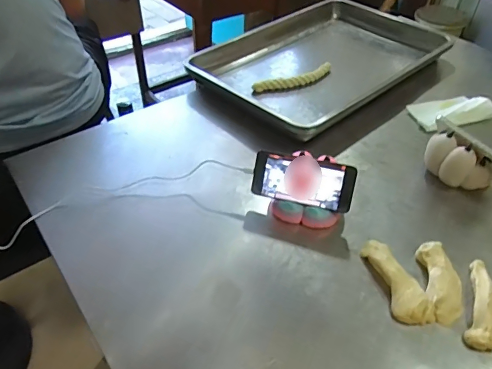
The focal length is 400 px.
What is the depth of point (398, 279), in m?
0.567
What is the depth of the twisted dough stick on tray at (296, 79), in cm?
100.1
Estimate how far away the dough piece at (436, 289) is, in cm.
57.6
